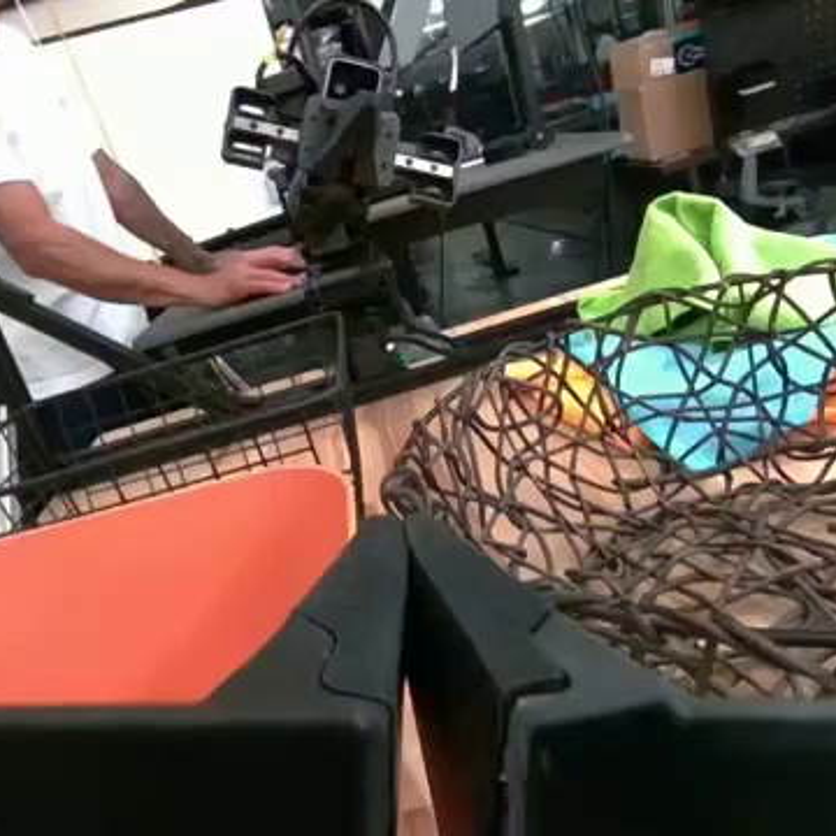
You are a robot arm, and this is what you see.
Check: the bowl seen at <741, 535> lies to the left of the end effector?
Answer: nope
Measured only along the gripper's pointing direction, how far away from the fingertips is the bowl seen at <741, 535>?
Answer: The bowl seen at <741, 535> is 0.242 m ahead.
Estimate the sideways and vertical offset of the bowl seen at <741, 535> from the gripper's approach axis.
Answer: The gripper should go 0.195 m right and 0.133 m down.
